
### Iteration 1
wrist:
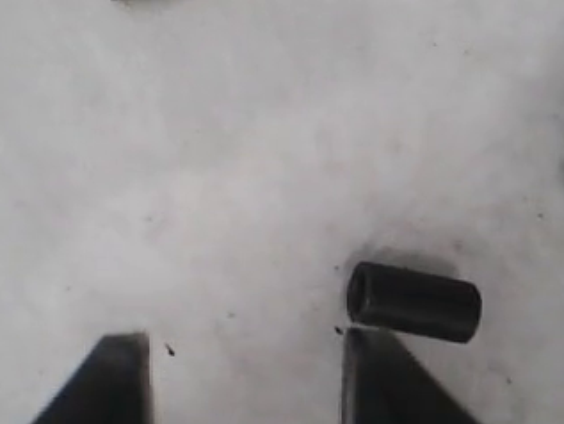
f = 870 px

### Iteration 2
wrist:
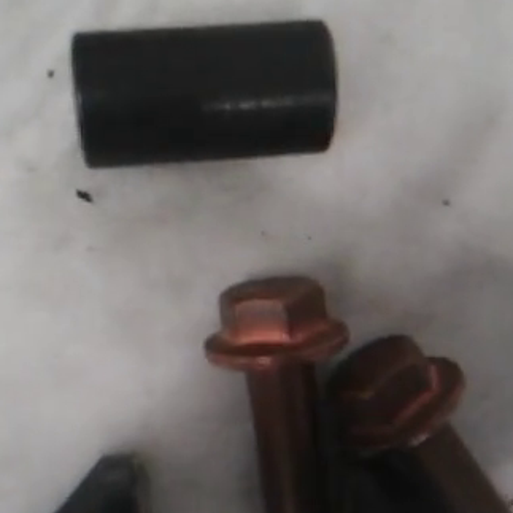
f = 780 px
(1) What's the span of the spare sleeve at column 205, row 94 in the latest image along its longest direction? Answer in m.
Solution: 0.034 m
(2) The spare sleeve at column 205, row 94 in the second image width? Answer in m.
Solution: 0.017 m
